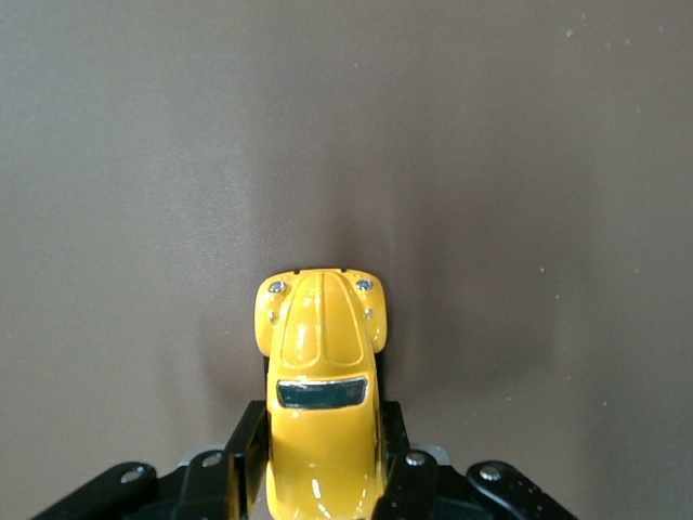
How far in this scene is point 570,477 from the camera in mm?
181

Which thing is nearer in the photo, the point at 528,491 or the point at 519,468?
the point at 528,491

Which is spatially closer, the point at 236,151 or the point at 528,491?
the point at 528,491

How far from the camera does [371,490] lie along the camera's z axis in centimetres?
13.8

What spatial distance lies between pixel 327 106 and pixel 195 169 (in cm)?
5.5

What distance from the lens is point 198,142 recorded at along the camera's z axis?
0.157 metres

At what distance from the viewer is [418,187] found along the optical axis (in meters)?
0.163

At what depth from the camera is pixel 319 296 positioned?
0.474 feet

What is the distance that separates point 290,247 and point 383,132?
0.057 meters

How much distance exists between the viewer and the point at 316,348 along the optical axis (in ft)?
0.453

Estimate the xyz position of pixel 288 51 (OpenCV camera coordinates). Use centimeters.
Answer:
(-2.3, -7.9, 15.5)

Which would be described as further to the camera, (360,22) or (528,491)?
(360,22)

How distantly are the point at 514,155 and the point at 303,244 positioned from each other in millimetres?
90

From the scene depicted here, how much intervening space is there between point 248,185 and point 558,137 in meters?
0.122

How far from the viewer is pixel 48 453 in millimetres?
168

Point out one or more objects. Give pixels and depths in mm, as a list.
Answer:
- car (322, 348): 138 mm

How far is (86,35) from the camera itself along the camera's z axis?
151 millimetres

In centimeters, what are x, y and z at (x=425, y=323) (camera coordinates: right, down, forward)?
(3.0, 2.4, 17.0)
